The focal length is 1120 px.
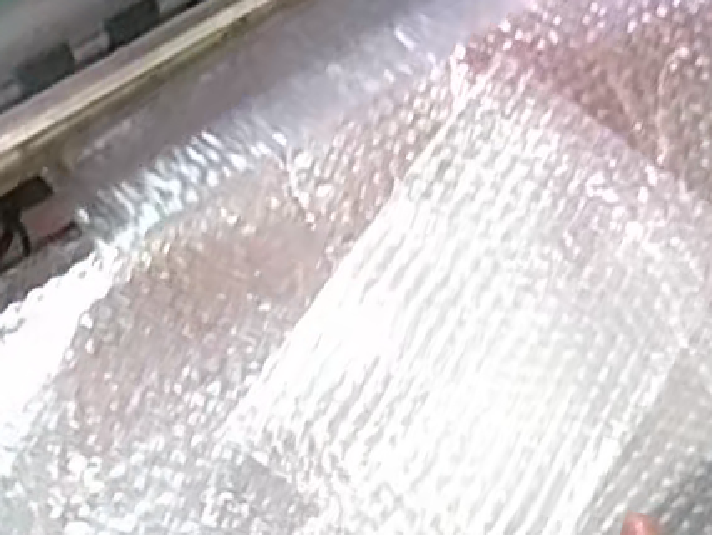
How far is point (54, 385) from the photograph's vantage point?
0.58 m

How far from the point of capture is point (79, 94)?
0.52 meters

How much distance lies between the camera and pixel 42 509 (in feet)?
1.83

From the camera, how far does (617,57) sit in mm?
716

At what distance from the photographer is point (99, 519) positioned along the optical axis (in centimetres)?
56.4

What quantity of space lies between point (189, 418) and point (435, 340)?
0.14 meters

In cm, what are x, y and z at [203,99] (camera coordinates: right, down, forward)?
(-8.0, -8.7, 59.3)

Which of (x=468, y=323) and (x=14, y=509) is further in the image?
(x=468, y=323)

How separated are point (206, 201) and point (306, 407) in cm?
12.7

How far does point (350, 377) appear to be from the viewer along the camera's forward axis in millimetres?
614

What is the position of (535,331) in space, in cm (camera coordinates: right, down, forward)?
(10.3, 3.7, 63.6)

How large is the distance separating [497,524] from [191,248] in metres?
0.22

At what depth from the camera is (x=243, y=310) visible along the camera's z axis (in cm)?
61.5

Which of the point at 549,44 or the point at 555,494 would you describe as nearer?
the point at 555,494

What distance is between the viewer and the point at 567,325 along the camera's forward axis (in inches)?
25.14

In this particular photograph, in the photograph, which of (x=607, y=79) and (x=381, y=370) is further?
(x=607, y=79)

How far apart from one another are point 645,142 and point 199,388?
320 mm

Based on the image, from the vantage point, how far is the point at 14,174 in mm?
535

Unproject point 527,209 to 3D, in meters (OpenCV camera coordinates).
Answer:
(0.101, -0.034, 0.664)

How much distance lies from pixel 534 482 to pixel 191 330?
0.668ft

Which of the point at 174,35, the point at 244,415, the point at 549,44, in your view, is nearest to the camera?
the point at 174,35

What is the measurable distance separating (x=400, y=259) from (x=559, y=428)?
0.13 m

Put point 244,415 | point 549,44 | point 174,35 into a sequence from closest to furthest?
point 174,35
point 244,415
point 549,44
